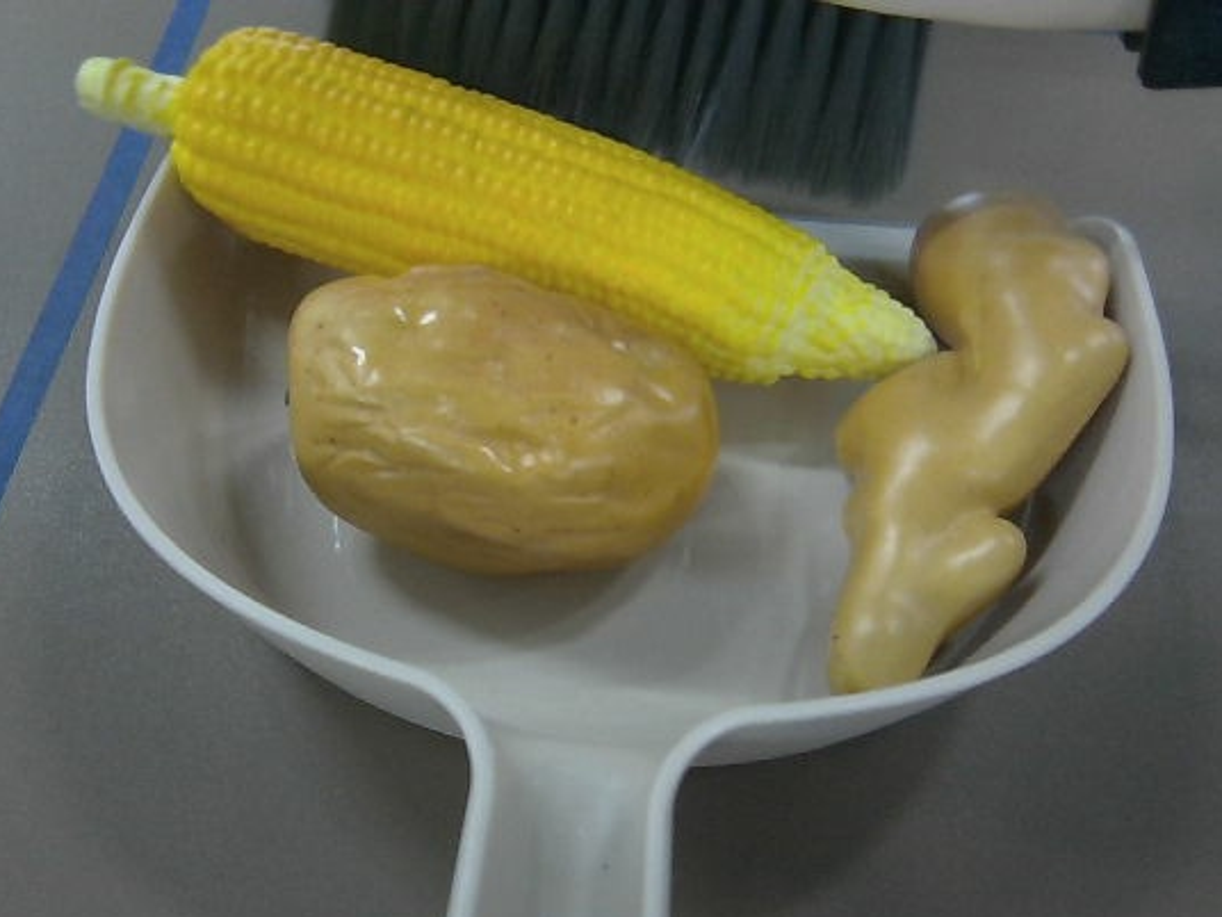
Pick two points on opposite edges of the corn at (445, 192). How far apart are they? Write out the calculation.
Actual size ~ 20.2 cm
Edge pixels: (81, 71), (925, 353)
Apparent size = sqrt((925 - 81)**2 + (353 - 71)**2) = 890 px
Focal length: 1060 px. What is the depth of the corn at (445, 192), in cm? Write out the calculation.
Depth = focal length * actual size / apparent size = 1060 * 20.2 / 890 = 24.1 cm
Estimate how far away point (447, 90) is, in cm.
23.1
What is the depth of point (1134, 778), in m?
0.225
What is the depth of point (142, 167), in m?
0.299
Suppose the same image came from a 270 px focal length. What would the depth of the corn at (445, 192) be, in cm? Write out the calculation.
Depth = focal length * actual size / apparent size = 270 * 20.2 / 890 = 6.1 cm
